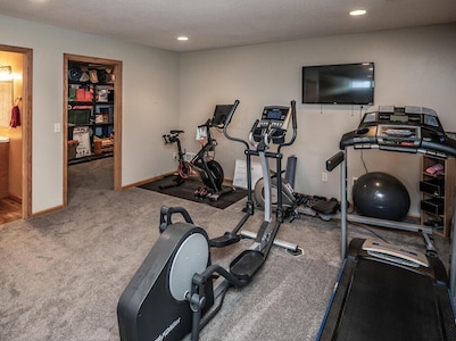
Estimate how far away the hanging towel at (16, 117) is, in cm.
426.6
